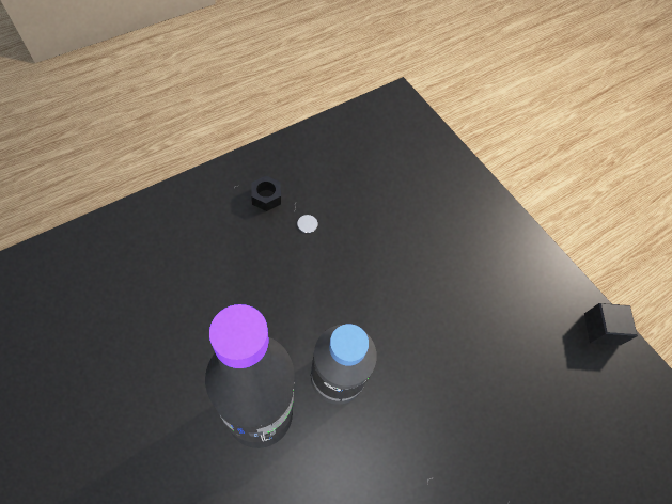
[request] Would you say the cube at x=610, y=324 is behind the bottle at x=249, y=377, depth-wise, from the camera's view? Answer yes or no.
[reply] yes
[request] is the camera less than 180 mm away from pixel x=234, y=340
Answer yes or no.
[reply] no
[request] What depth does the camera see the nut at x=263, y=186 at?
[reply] 577 mm
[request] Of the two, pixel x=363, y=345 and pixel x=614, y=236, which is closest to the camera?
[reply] pixel x=363, y=345
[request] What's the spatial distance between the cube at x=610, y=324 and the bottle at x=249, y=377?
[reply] 384 mm
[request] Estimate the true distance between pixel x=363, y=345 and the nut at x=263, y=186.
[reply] 253 mm
